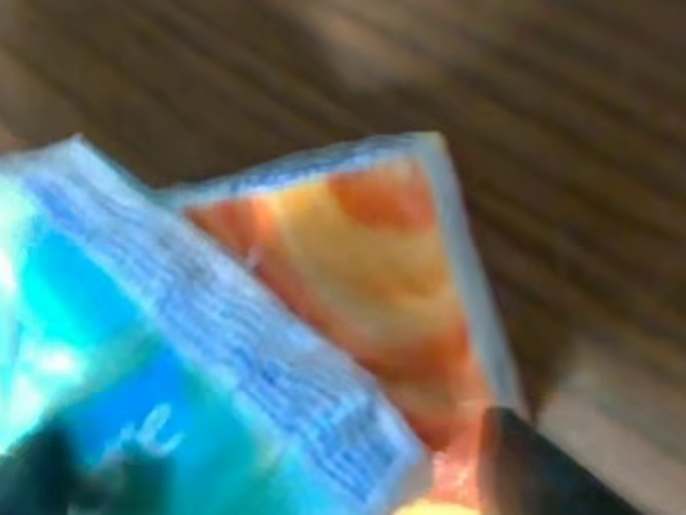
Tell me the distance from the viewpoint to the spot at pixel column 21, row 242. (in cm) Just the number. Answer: 8.6
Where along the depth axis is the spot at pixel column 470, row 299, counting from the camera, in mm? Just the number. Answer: 100
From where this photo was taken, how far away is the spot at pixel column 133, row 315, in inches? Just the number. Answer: 3.3
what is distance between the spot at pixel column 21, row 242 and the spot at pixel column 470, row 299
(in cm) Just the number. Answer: 5.8
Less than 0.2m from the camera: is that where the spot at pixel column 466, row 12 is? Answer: Yep.
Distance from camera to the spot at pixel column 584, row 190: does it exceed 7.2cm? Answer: Yep.
